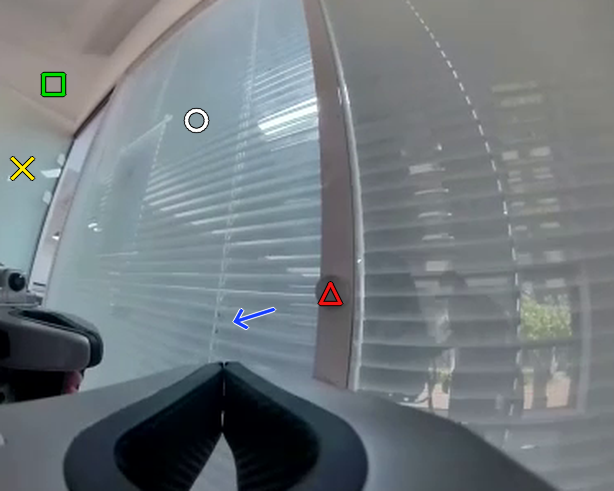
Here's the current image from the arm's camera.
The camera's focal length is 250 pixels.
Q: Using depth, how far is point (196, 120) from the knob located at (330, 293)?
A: Roughly 46.1cm.
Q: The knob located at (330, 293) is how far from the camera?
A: Roughly 24.3cm.
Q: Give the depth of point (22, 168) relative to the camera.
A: Roughly 84.3cm.
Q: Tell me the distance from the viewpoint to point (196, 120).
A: Roughly 46.5cm.
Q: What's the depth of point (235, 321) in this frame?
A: Roughly 30.6cm.
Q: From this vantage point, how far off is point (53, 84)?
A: Roughly 99.2cm.
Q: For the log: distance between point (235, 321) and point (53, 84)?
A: Roughly 222.6cm.
